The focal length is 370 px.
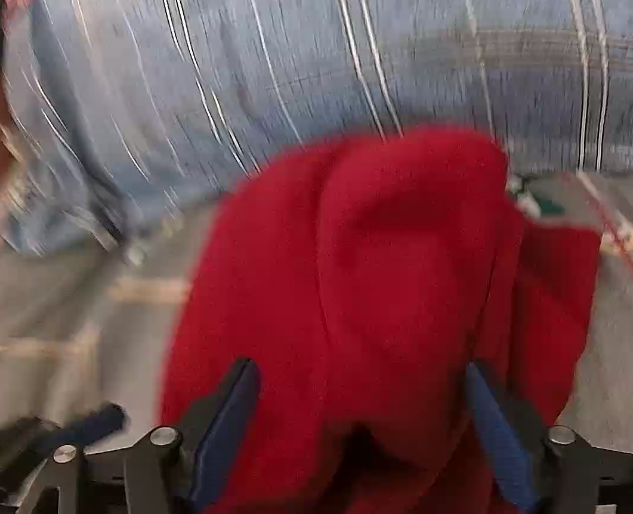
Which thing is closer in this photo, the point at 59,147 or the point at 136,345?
the point at 136,345

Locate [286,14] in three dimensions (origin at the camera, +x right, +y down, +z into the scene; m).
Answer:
(-0.028, -0.183, 0.235)

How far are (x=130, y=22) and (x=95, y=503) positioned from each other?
39.7 centimetres

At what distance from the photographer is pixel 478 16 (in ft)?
0.594

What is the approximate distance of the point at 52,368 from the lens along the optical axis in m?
0.379

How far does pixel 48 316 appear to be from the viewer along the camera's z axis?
1.299ft

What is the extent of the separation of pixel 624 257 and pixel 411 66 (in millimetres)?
184

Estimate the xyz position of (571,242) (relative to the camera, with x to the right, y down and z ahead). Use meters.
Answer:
(0.136, -0.008, 0.163)

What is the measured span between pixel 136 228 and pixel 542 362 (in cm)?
49.9

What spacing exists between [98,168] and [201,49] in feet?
0.852

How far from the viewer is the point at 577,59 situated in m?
0.165

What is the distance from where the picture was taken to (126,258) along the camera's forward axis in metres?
0.432

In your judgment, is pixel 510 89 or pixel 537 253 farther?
pixel 510 89

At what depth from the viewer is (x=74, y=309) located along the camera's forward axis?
1.387ft

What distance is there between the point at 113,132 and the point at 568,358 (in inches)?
18.82

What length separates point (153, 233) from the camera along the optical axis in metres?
0.416

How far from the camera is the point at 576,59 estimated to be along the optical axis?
16.6cm

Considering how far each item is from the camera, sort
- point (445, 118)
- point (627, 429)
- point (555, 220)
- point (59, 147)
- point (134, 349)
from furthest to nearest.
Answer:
point (59, 147) > point (134, 349) > point (445, 118) > point (555, 220) > point (627, 429)

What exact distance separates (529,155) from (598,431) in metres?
0.199

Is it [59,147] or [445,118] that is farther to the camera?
[59,147]

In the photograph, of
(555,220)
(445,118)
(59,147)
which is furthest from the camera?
(59,147)

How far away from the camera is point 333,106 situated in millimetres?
266

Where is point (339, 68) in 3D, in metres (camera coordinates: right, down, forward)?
(0.013, -0.138, 0.243)
